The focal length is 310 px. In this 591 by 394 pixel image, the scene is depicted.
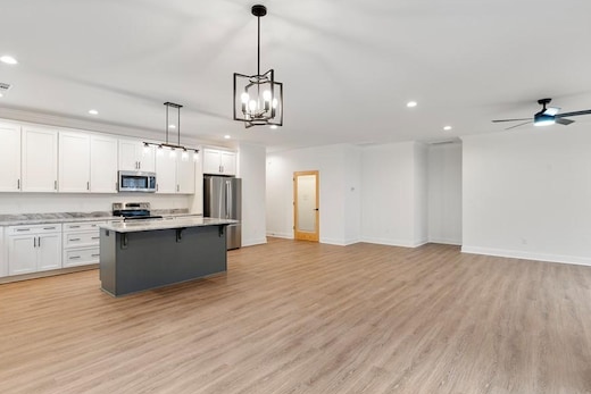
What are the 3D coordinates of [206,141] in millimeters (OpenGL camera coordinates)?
(-2298, 1418, -7786)

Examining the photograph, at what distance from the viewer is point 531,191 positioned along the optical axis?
22.9 feet

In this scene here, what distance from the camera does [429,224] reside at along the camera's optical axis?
921 cm

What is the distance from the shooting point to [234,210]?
7602mm

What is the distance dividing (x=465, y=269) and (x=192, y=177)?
5934mm

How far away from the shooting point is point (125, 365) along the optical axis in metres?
2.41

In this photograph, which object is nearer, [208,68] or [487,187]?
[208,68]

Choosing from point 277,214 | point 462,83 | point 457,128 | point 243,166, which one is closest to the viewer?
point 462,83

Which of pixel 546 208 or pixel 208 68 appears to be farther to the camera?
pixel 546 208

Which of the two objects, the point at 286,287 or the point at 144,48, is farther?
the point at 286,287

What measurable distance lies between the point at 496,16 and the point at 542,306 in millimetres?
3523

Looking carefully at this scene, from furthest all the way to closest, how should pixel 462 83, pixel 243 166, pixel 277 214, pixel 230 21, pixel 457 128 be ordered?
pixel 277 214 → pixel 243 166 → pixel 457 128 → pixel 462 83 → pixel 230 21

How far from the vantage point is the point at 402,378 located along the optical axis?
2.43m

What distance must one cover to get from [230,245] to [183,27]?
18.3 ft

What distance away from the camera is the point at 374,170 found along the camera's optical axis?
9.06 m

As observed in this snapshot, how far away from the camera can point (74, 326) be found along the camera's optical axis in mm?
3061

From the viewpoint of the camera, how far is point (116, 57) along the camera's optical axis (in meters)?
3.05

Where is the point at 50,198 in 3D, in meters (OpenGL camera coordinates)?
(-4.42, -0.02, -5.30)

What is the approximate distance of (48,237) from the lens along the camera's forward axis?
4.77m

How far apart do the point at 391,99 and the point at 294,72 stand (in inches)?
71.2

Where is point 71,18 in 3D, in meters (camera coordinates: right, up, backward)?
(-1.79, 1.42, -2.35)

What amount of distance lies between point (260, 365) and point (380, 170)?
7.25 m

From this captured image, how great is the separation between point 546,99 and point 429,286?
125 inches
